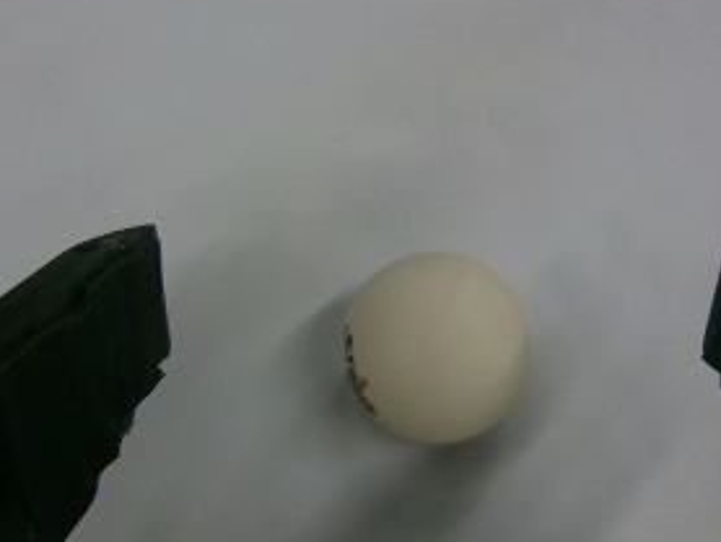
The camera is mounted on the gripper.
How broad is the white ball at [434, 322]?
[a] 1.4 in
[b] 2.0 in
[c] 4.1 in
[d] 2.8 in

[a] 1.4 in

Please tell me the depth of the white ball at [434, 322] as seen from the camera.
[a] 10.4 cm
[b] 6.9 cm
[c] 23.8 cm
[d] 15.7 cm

[a] 10.4 cm

